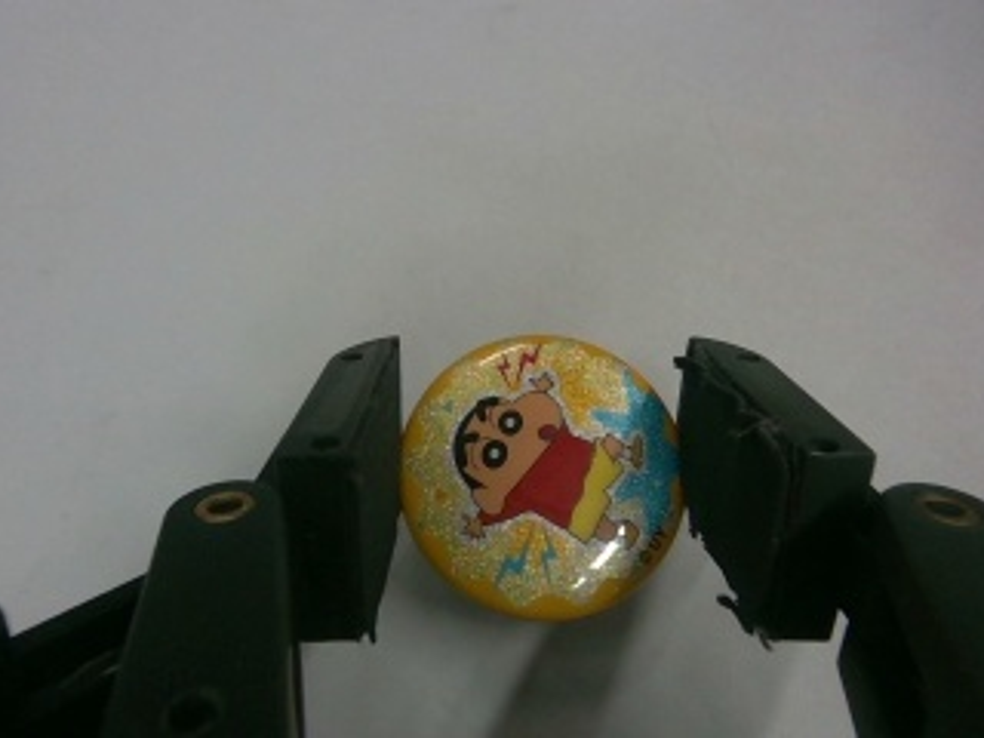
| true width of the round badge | 3.7 centimeters. |
